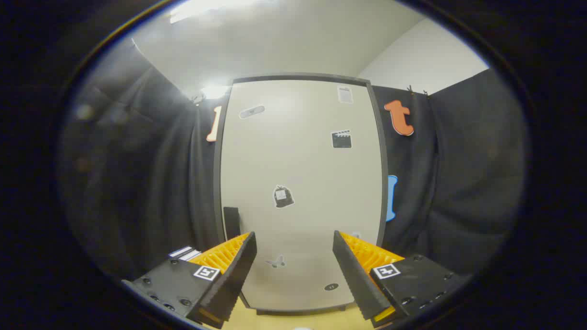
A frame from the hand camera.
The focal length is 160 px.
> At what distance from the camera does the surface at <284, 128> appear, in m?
~0.314 m.
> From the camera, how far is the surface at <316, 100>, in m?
~0.325 m.
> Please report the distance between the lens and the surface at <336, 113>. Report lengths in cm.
~32.1 cm.
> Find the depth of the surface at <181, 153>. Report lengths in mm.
~807 mm.
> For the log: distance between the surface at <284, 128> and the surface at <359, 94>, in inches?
~8.4 in.
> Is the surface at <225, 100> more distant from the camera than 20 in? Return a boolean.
False
